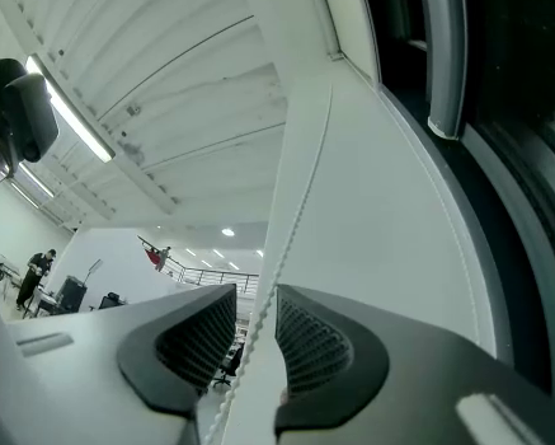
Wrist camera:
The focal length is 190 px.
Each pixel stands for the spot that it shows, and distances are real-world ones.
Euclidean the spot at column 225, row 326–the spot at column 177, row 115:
160 cm
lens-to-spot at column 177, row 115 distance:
121 cm
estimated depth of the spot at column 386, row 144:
25 cm
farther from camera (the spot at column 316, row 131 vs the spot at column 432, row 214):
The spot at column 316, row 131
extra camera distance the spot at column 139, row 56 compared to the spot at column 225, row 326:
70 cm
